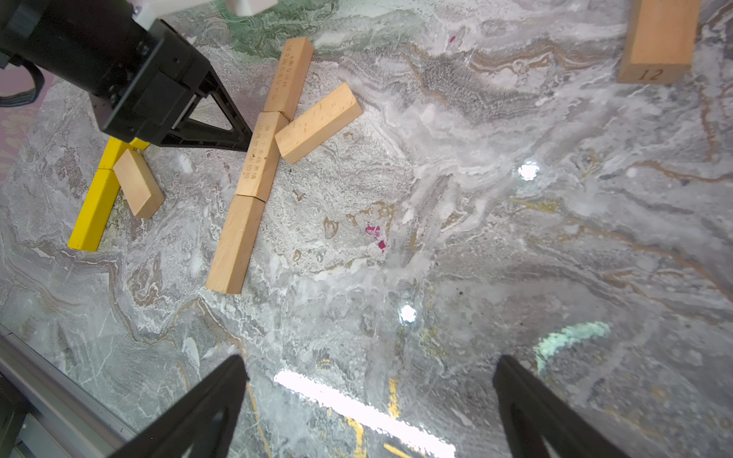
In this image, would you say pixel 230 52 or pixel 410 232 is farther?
pixel 230 52

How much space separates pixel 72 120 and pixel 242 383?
56.3 centimetres

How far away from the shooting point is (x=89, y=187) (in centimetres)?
34.0

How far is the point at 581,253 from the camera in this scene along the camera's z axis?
141 millimetres

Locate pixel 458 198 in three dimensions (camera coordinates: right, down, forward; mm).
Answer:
(61, -16, 171)

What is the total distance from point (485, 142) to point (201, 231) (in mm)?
258

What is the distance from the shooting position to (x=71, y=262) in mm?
313

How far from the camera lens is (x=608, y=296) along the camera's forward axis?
132mm

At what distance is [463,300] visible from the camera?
0.155m

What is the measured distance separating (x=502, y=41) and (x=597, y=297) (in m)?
0.169

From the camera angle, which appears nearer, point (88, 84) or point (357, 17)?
point (88, 84)

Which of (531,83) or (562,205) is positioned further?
(531,83)

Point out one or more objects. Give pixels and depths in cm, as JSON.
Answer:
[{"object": "wooden stem", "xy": [260, 158], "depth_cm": 22.3}, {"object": "slanted tan block", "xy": [319, 123], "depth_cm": 21.0}]

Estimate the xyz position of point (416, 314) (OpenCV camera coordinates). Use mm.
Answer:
(32, 53, 163)

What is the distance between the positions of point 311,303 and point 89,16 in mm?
194

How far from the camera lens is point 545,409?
0.228 ft

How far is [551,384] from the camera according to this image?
132 millimetres

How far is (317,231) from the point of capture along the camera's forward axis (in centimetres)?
20.3
